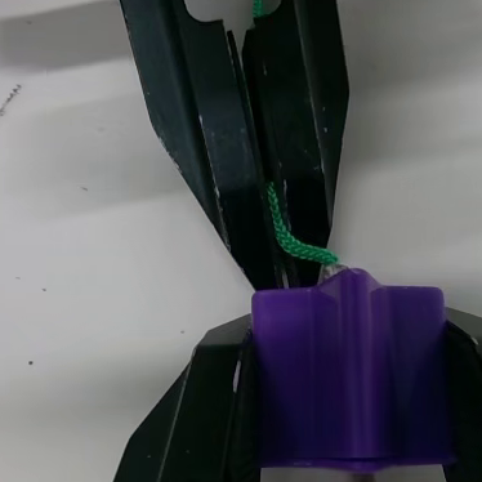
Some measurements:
Question: With the gripper opened to 18 mm, will the purple block fit between the fingers?
Answer: No.

Question: Depth reading at the purple block? No need to be exact. Tell me briefly.
Answer: The purple block sits about 76 mm away.

